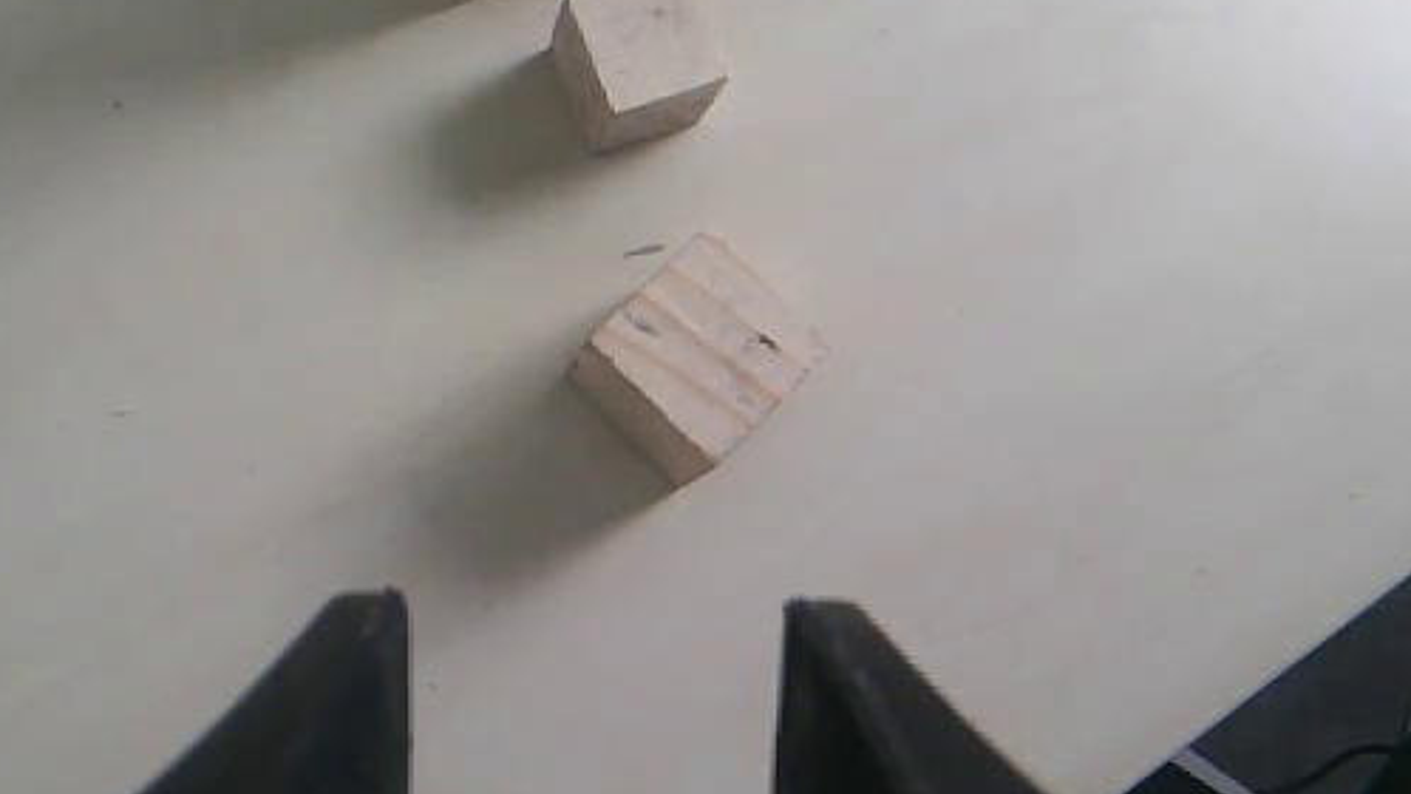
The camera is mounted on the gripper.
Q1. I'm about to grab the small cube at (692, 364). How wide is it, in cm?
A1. Roughly 6.1 cm.

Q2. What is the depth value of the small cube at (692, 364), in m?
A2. Depth: 0.381 m.

